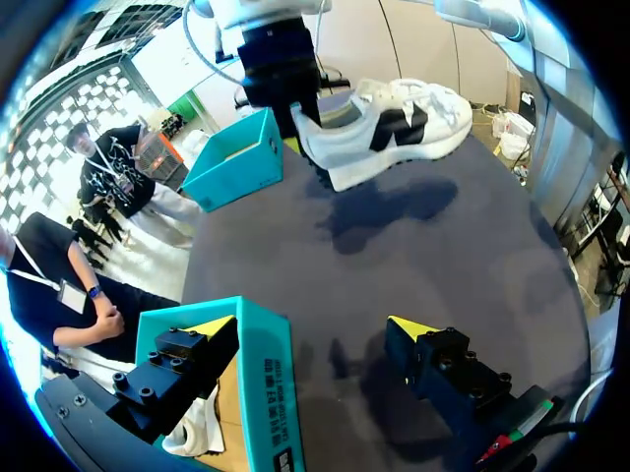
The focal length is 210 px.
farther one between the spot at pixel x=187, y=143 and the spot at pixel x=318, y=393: the spot at pixel x=187, y=143
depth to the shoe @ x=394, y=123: 22.1 cm
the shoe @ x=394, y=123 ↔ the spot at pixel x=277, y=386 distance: 39.5 cm
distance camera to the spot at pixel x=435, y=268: 32.2 cm
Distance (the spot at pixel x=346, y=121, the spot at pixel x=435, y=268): 28.3 cm
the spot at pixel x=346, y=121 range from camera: 24.3 cm
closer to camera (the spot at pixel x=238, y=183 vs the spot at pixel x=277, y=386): the spot at pixel x=277, y=386
